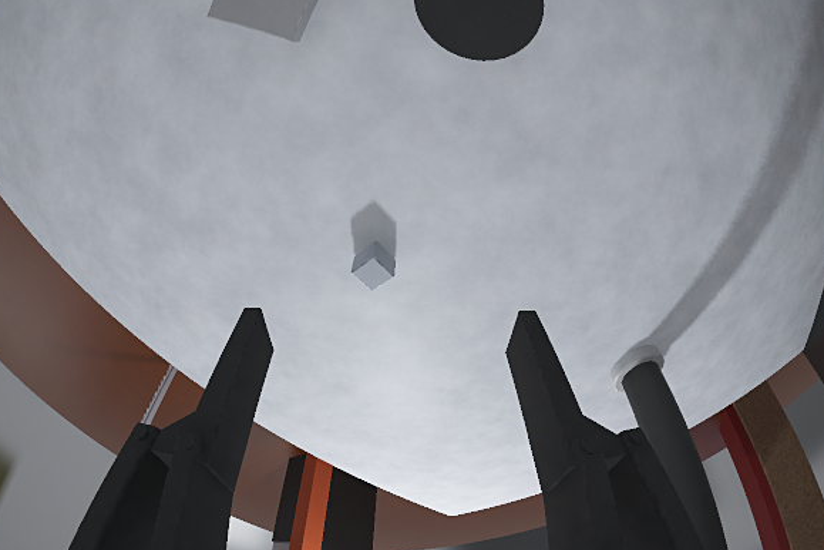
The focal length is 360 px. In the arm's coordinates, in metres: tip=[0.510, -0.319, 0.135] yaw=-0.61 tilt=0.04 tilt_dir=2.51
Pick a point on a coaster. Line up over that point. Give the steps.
Coaster: pixel (478, 0)
Where the gripper would land: (401, 151)
Error right in the image: about 0.056 m
Error up in the image: about 0.129 m
Image right, in the arm's axes = (cos(yaw), sin(yaw)) = (cos(-0.61), sin(-0.61)) = (0.820, -0.573)
Image up, in the arm's axes = (-sin(yaw), cos(yaw)) = (0.573, 0.820)
Move = error right * image right + error up * image up = 0.056 * (0.820, -0.573) + 0.129 * (0.573, 0.820) = (0.120, 0.074) m
New position = tip + move = (0.510, -0.319) + (0.120, 0.074) = (0.630, -0.245) m
Distance to move = sqrt(0.120^2 + 0.074^2) = 0.141 m
Lined up before the move (within 0.02 m)? 0.141 >= 0.02, so no
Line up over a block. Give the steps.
Block: pixel (373, 265)
Where the gripper would land: (401, 151)
Error right in the image: about -0.022 m
Error up in the image: about -0.097 m
Image right, in the arm's axes = (cos(yaw), sin(yaw)) = (cos(-0.61), sin(-0.61)) = (0.820, -0.573)
Image up, in the arm's axes = (-sin(yaw), cos(yaw)) = (0.573, 0.820)
Move = error right * image right + error up * image up = -0.022 * (0.820, -0.573) + (-0.097) * (0.573, 0.820) = (-0.074, -0.067) m
New position = tip + move = (0.510, -0.319) + (-0.074, -0.067) = (0.436, -0.386) m
Distance to move = sqrt((-0.074)^2 + (-0.067)^2) = 0.100 m
Lined up before the move (within 0.02 m)? 0.100 >= 0.02, so no
